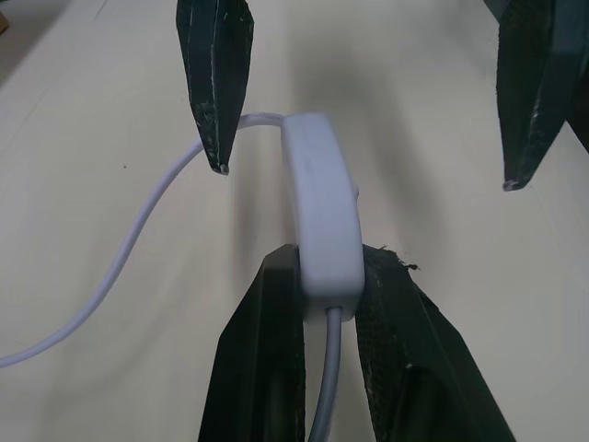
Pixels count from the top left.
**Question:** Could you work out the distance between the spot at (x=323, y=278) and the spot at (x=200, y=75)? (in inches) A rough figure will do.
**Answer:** around 2 inches

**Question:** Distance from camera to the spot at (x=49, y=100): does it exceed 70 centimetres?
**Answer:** no

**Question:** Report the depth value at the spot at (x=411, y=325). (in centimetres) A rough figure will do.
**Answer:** around 6 centimetres

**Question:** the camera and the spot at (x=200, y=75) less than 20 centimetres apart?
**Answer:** yes

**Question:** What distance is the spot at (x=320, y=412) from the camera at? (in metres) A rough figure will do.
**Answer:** around 0.07 metres

